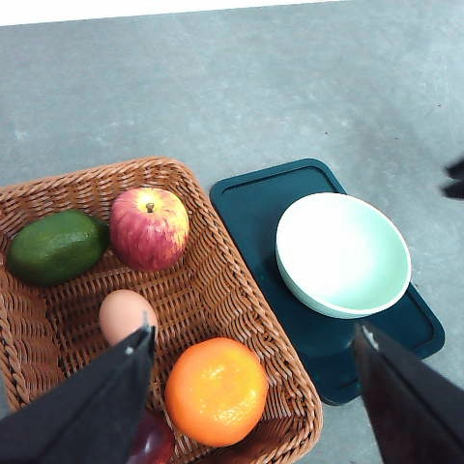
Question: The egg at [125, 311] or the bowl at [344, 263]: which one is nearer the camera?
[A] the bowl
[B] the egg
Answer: B

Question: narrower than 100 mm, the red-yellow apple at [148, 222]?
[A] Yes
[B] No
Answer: A

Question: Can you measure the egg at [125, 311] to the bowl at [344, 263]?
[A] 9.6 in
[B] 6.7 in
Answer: A

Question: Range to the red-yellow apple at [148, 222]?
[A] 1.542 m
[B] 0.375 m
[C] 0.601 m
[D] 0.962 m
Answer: B

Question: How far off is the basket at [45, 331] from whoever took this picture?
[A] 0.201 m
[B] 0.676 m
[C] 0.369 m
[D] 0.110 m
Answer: C

